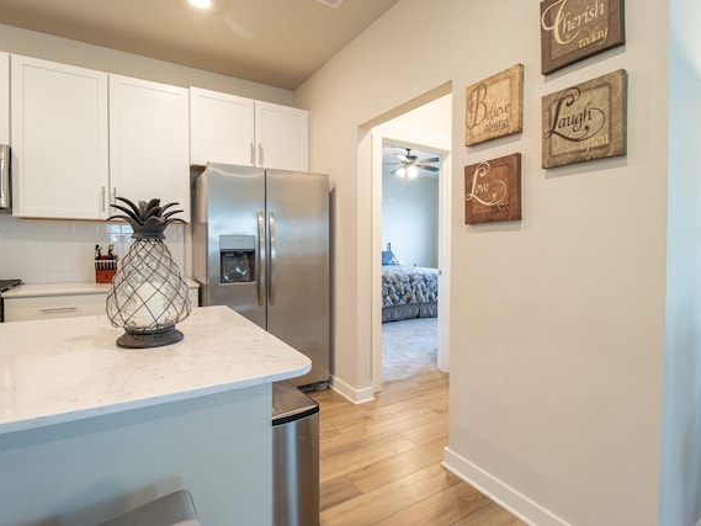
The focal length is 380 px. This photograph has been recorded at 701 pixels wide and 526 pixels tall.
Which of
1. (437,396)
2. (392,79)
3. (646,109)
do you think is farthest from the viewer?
(437,396)

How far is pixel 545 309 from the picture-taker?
1601 millimetres

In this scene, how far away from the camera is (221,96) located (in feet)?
10.0

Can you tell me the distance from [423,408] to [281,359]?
2.11 metres

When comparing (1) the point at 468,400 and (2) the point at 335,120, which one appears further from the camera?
(2) the point at 335,120

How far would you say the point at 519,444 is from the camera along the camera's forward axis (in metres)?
1.71

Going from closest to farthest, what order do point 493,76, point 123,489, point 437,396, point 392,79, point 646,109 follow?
point 123,489
point 646,109
point 493,76
point 392,79
point 437,396

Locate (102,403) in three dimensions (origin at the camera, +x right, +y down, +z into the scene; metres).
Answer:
(-0.50, 0.28, 0.77)

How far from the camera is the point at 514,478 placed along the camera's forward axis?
174 centimetres

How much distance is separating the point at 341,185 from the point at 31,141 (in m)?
2.12

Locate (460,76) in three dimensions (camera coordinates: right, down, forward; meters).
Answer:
(0.56, -0.95, 1.96)

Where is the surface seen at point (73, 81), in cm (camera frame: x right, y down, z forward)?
(-191, -125, 264)

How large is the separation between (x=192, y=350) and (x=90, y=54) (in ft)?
9.93

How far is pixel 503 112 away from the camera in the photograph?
1711 mm

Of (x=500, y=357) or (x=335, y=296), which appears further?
(x=335, y=296)

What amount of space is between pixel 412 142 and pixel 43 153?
2.66 m

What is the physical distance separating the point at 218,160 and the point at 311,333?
1581 mm

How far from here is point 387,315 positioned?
576cm

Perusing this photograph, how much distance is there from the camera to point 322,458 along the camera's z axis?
2182mm

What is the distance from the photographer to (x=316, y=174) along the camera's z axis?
3078mm

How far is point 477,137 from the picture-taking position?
184 centimetres

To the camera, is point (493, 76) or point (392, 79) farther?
point (392, 79)

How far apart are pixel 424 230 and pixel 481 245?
7318 mm
